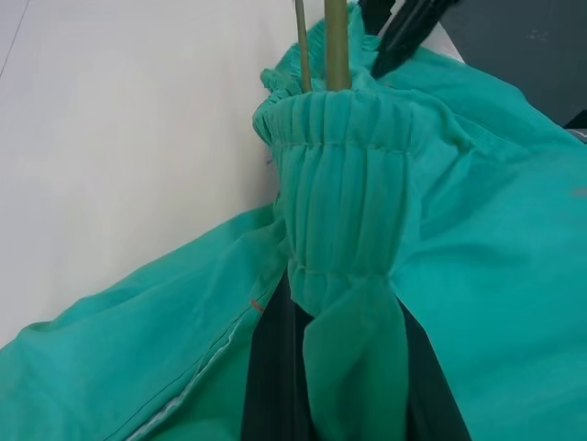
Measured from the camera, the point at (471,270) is 12 centimetres away.
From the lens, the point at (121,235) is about 21 centimetres away.
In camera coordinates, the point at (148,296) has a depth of 15 centimetres.
